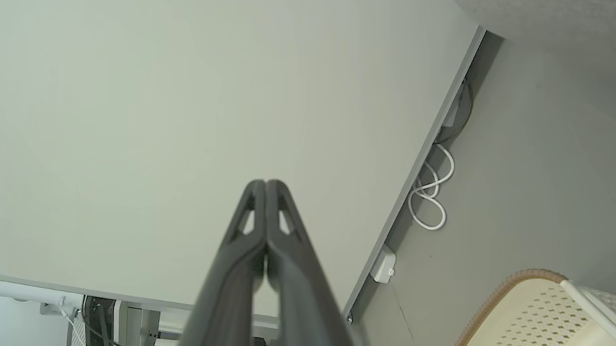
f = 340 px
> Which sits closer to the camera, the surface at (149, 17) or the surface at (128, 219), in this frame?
surface at (149, 17)
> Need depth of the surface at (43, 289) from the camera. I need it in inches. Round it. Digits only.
36
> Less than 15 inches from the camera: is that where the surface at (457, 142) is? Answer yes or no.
No
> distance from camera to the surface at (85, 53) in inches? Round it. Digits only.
24
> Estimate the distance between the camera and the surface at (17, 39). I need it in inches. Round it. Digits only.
22
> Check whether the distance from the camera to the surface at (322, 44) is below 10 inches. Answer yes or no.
No
